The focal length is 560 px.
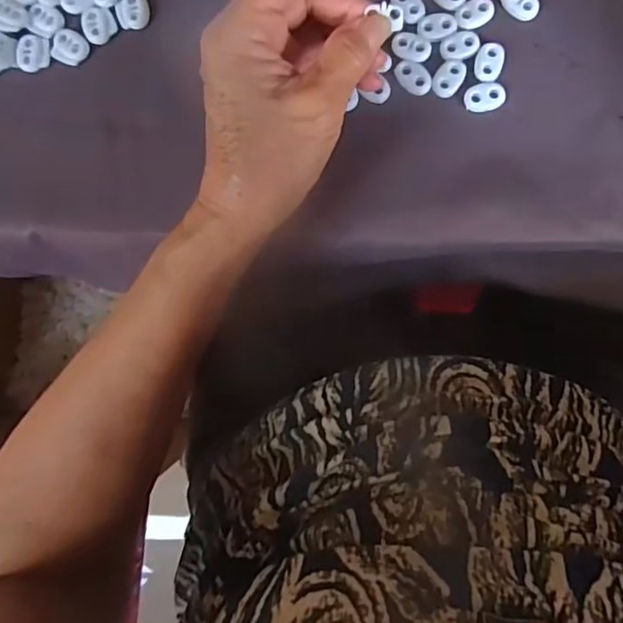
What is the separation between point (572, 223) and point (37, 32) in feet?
1.090

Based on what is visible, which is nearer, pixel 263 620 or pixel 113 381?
pixel 263 620

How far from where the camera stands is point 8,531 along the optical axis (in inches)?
11.62

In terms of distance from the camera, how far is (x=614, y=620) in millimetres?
212

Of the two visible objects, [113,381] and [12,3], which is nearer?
[113,381]

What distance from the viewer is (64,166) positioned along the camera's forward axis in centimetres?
33.9

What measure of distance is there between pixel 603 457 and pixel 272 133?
0.228 m

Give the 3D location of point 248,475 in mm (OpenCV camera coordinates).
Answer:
(-35, 94, 354)

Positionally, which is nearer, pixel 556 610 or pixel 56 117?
pixel 556 610

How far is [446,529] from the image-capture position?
254 millimetres

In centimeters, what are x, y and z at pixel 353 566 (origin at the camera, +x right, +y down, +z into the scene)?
(1.8, 10.0, 24.1)

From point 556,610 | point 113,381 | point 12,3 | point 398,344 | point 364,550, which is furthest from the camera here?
point 398,344

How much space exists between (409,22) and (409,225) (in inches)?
4.58

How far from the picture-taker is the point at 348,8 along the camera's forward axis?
0.790 ft

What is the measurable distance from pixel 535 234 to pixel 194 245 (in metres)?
0.179

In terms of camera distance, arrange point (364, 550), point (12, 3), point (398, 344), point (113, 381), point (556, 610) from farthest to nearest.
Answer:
1. point (398, 344)
2. point (12, 3)
3. point (113, 381)
4. point (364, 550)
5. point (556, 610)

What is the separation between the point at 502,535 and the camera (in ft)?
0.802

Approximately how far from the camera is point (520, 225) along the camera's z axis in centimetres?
29.6

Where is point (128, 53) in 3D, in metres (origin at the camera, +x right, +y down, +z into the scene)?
(-0.110, -0.157, 0.332)

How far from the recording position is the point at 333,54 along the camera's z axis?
23.0 centimetres

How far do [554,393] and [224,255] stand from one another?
193mm

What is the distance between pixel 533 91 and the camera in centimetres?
28.8

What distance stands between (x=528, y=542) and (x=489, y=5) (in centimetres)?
27.1
